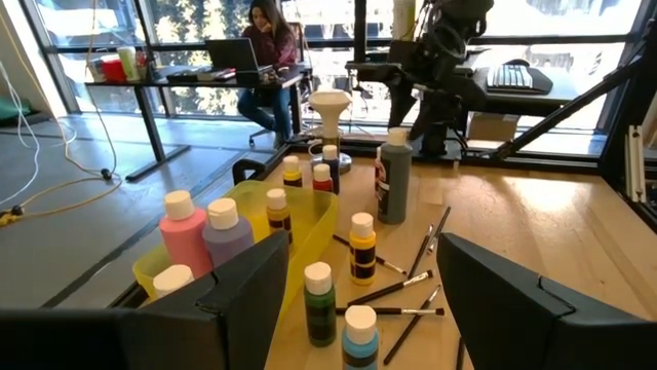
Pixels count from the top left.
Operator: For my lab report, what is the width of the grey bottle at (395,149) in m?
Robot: ~0.048 m.
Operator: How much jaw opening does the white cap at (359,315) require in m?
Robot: ~0.024 m.
